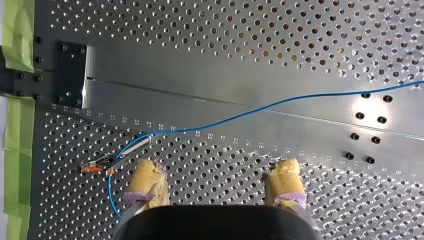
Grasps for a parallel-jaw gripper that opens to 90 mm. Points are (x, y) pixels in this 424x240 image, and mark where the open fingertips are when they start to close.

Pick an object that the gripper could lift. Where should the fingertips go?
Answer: [[107, 149], [122, 177]]

